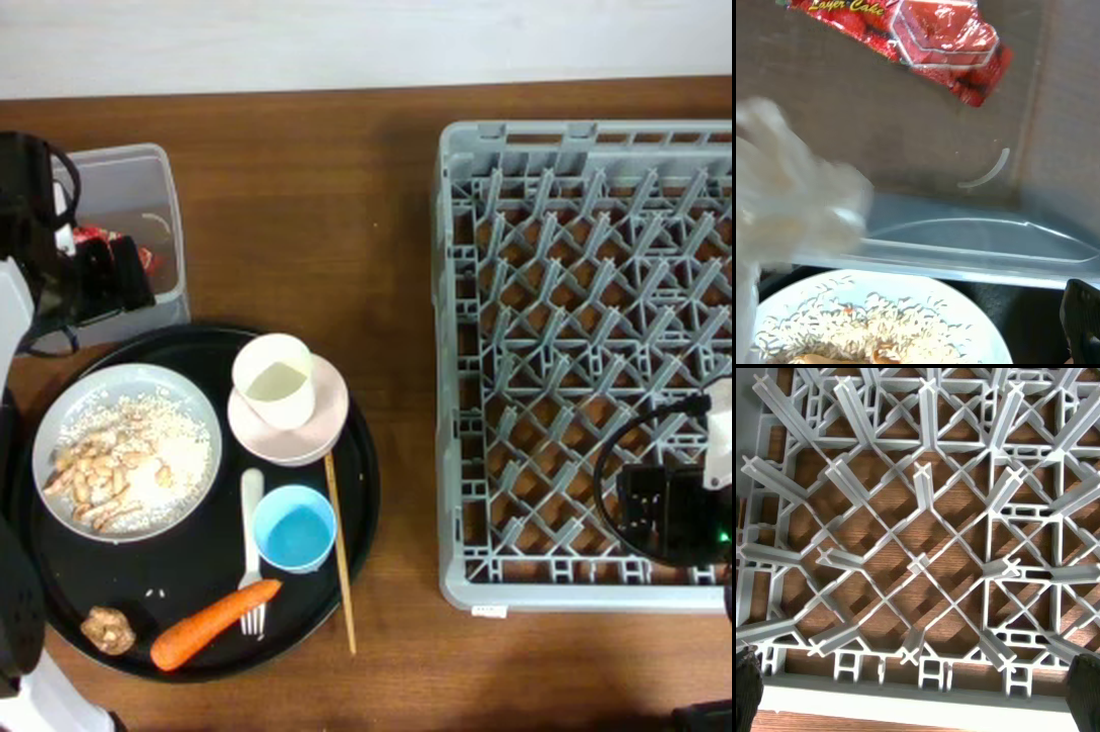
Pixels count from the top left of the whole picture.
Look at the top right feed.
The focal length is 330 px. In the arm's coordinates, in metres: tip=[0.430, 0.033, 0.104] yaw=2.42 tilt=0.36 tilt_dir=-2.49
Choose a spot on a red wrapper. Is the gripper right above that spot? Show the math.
Red wrapper: pixel (925, 29)
Going straight down, the gripper lands at: (891, 219)
Offset right in the picture ≈ 0.017 m
Offset up in the picture ≈ 0.105 m
Picture right, in the arm's axes = (cos(yaw), sin(yaw)) = (cos(2.42), sin(2.42)) = (-0.751, 0.661)
Picture up, in the arm's axes = (-sin(yaw), cos(yaw)) = (-0.661, -0.751)
Move = offset right × picture right + offset up × picture up = 0.017 × (-0.751, 0.661) + 0.105 × (-0.661, -0.751) = (-0.082, -0.068) m
New position = tip + move = (0.430, 0.033) + (-0.082, -0.068) = (0.348, -0.035) m
Distance to move = √((-0.082)² + (-0.068)²) = 0.107 m
Lined up (within 0.02 m)? 0.107 ≥ 0.02, so no
